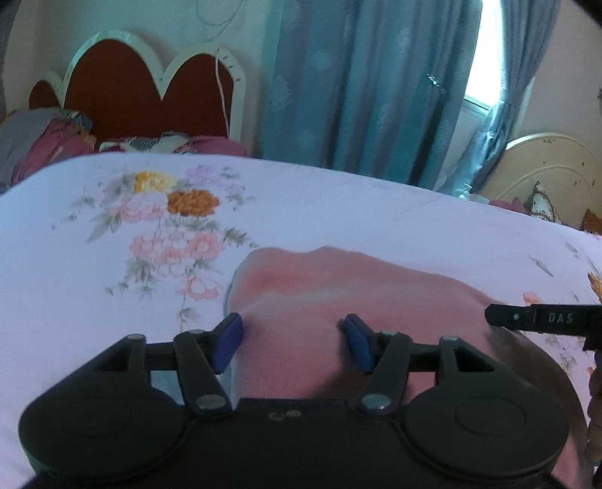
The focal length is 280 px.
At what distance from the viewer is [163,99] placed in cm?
102.1

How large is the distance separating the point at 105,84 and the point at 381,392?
154.6cm

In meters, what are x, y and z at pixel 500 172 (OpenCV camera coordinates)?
(1.132, -0.457, 1.194)

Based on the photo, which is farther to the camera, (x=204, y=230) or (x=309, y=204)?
(x=309, y=204)

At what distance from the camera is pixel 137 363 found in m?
0.072

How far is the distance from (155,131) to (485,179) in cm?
164.5

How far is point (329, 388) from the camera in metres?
0.119

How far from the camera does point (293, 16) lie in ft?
2.646

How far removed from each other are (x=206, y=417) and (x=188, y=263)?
0.171m

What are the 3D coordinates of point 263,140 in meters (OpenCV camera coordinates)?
(-0.139, -0.502, 1.151)

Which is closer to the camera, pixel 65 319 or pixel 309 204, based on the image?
pixel 65 319

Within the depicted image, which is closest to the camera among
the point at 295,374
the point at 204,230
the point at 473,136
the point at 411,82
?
the point at 295,374

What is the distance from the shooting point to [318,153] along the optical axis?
1.156m

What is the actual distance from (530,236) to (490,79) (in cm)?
113.3

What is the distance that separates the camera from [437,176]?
3.820ft

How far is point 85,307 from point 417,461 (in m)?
0.203

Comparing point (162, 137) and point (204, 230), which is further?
point (162, 137)

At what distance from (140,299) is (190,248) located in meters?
0.067

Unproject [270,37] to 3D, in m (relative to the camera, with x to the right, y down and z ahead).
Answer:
(-0.107, -0.931, 0.931)

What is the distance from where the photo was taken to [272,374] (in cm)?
12.2

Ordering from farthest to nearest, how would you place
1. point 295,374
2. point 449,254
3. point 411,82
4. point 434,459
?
point 411,82 → point 449,254 → point 295,374 → point 434,459

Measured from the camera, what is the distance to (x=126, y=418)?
0.047 meters

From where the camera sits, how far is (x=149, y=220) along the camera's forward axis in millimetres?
243
